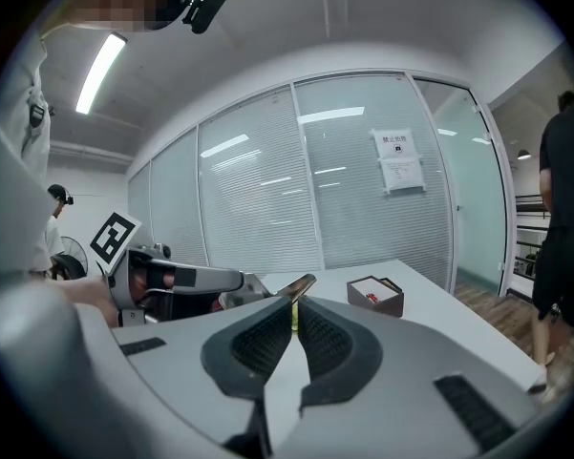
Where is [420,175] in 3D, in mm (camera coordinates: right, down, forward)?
(985, -402, 784)

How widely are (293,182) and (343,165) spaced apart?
39.1cm

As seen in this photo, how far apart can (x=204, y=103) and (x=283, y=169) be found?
1469mm

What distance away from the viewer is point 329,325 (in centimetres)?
7.3

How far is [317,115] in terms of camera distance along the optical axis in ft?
3.18

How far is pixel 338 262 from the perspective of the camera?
1016 millimetres

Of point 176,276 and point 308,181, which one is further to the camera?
point 308,181

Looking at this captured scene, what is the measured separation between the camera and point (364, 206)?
0.94 metres

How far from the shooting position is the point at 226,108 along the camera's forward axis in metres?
1.17

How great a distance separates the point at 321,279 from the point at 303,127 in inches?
45.20

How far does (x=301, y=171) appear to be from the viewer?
3.400ft

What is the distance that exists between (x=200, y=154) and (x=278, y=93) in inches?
39.31

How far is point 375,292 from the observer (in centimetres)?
52.0

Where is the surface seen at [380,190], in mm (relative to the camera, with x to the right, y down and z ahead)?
(667, -280, 896)

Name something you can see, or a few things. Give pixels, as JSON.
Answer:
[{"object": "strip", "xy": [295, 317]}]

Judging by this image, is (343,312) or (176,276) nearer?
(343,312)

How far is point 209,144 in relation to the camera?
1265mm

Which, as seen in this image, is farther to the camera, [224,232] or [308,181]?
[224,232]
